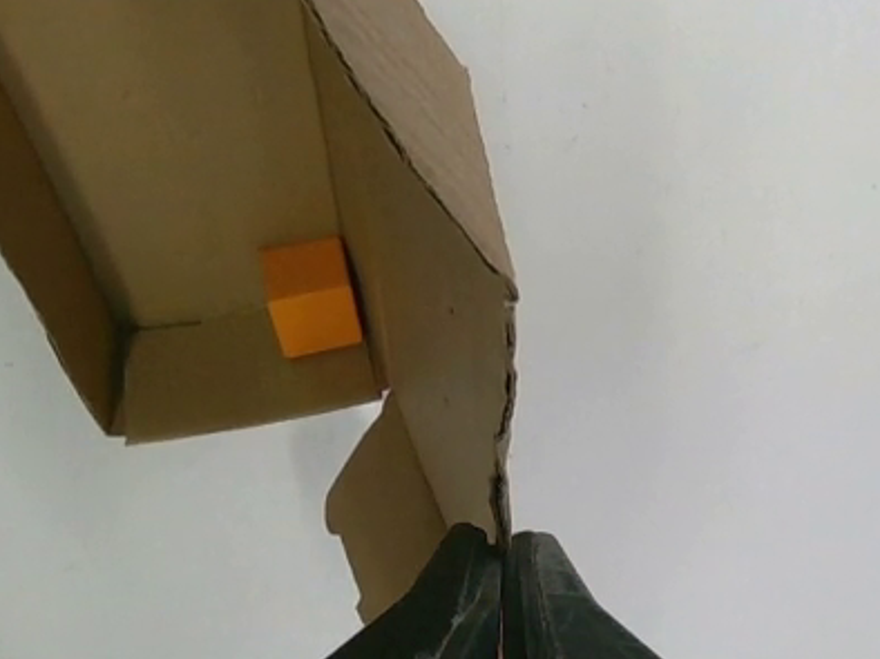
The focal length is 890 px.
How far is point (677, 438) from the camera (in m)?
0.456
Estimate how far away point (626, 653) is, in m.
0.089
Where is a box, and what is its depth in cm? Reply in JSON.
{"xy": [161, 86], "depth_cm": 27.2}
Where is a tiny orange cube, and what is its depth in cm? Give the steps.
Pixel: (307, 275)
Edges: (299, 243), (321, 350)
Span in the image = √((321 − 299)² + (350 − 243)²) = 109 px
Actual span ≈ 3.8 cm
Distance from the camera = focal length × actual span / span in the image = 890 × 3.8 / 109 = 31.0 cm
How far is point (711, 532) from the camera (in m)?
0.504
